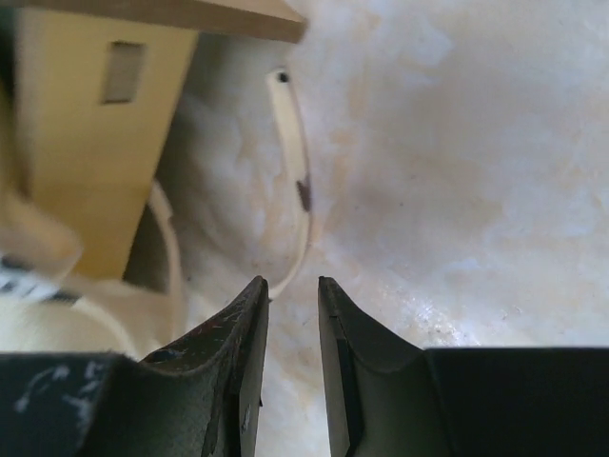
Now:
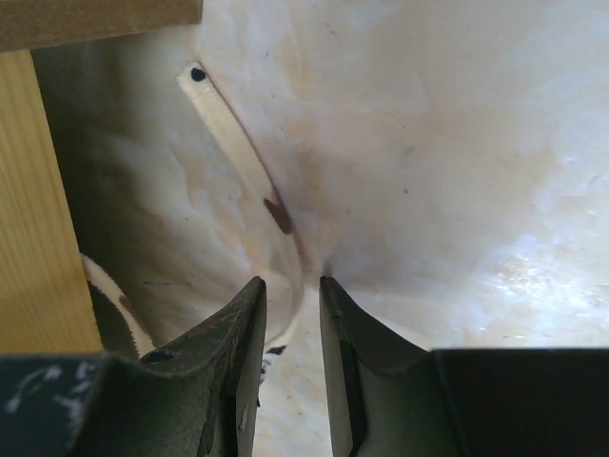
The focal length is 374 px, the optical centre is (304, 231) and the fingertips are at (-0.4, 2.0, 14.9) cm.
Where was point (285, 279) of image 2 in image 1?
[289, 248]
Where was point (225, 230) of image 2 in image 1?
[254, 196]
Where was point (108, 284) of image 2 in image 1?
[163, 206]
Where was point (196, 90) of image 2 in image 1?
[276, 88]
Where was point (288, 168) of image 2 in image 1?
[324, 163]
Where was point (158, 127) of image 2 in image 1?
[233, 103]
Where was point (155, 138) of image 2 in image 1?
[227, 110]
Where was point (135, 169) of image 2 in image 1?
[199, 127]
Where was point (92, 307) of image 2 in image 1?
[140, 218]
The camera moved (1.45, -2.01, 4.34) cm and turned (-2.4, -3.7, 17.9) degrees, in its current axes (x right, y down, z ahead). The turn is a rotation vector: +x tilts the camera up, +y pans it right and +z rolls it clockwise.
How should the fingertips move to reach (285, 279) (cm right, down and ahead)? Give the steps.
Match in image 1: (289, 248)
Lens distortion: small
With the camera's turn undone = (289, 248) rotated by (2.4, 3.7, -17.9) degrees = (316, 233)
Shift in y = 233 - 279 = -46 px
Pixels from centre = 233 - 231 = 2 px
Depth = (focal length * move down - pixels from centre * move ahead) / shift = (374 * (-2.01) - 2 * 4.34) / (-46) = (-751.74 - 8.68) / (-46) = -760.42 / (-46) = 16.5 cm
Right of the camera = (x - centre x) * depth / focal length = (285 - 304) * 16.5 / 374 = -0.8 cm
Down from the camera = (y - centre y) * depth / focal length = (279 - 231) * 16.5 / 374 = 2.1 cm
From the fingertips = (right, down, depth) - fingertips = (-0.8, 2.1, 16.5) - (-0.4, 2.0, 14.9) = (-0.4, 0.1, 1.6) cm
Between the fingers? maybe
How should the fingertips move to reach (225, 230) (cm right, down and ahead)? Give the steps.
Match in image 1: (254, 196)
Lens distortion: small
With the camera's turn undone = (254, 196) rotated by (2.4, 3.7, -17.9) degrees = (267, 194)
Shift in x = 267 - 225 = 42 px
Pixels from centre = 267 - 304 = -37 px
Depth = (focal length * move right - pixels from centre * move ahead) / shift = (374 * 1.45 - (-37) * 4.34) / 42 = (542.3 - (-160.58)) / 42 = 702.88 / 42 = 16.7 cm
Right of the camera = (x - centre x) * depth / focal length = (225 - 304) * 16.7 / 374 = -3.5 cm
Down from the camera = (y - centre y) * depth / focal length = (230 - 231) * 16.7 / 374 = 0.0 cm
From the fingertips = (right, down, depth) - fingertips = (-3.5, 0.0, 16.7) - (-0.4, 2.0, 14.9) = (-3.1, -2.0, 1.8) cm
Between the fingers? no
